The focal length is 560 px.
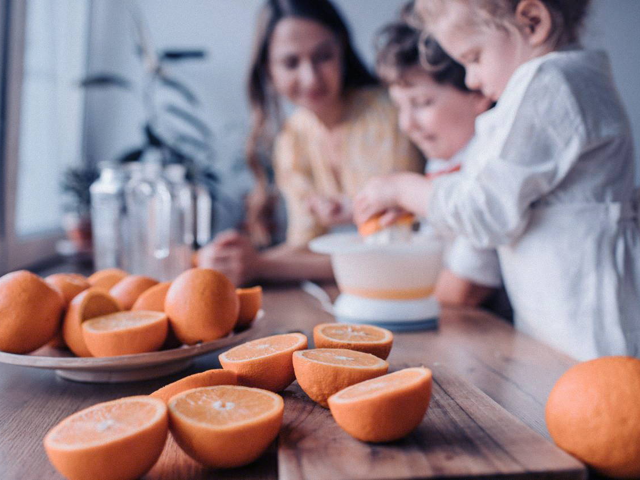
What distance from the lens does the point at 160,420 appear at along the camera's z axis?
1.32ft

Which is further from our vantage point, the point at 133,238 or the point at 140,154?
the point at 140,154

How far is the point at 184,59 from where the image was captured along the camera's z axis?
10.7 ft

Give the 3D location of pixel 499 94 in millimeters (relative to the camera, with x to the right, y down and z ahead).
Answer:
(337, -274, 1050)

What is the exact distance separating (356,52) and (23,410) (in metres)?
1.78

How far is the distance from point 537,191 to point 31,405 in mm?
758

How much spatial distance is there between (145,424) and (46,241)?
189cm

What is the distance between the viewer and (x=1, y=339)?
2.01 ft

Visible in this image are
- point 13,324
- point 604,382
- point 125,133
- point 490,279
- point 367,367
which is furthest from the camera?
point 125,133

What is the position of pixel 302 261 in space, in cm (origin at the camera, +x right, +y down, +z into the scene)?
(-5, 6, 159)

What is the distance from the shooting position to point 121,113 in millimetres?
3386

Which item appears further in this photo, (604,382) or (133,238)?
(133,238)

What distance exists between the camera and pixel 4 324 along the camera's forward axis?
610mm

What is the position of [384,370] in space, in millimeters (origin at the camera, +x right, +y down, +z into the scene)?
(60, 120, 515)

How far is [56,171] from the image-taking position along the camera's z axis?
265cm

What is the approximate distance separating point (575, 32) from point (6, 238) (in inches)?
61.0

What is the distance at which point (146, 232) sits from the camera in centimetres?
132

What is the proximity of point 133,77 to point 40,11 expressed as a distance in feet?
3.22

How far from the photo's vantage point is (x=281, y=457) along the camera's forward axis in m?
0.41

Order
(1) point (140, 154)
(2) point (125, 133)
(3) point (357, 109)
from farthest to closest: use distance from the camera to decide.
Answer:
(2) point (125, 133), (1) point (140, 154), (3) point (357, 109)

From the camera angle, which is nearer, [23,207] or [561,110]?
[561,110]

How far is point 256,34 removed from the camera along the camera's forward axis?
2023mm

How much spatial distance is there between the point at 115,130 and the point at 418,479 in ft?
11.1
